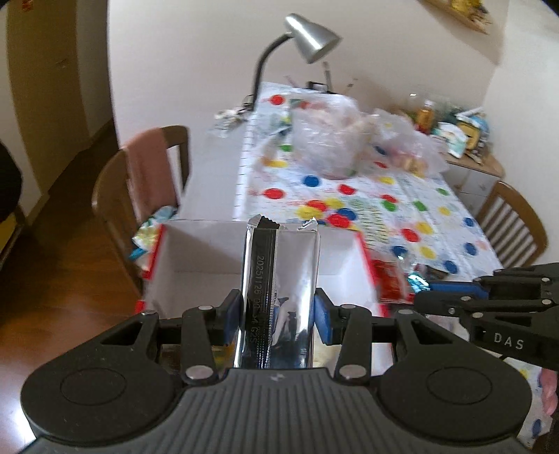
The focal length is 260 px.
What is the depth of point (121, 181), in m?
0.57
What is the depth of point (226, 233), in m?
0.34
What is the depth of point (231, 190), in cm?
55.0
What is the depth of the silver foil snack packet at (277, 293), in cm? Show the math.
Physical size ~ 3.5 cm
Edge pixels: (241, 290), (313, 296)
Size in the image = sqrt((313 - 241)**2 + (296 - 290)**2) = 72 px
Depth = focal length * physical size / size in the image = 260 * 3.5 / 72 = 12.6 cm
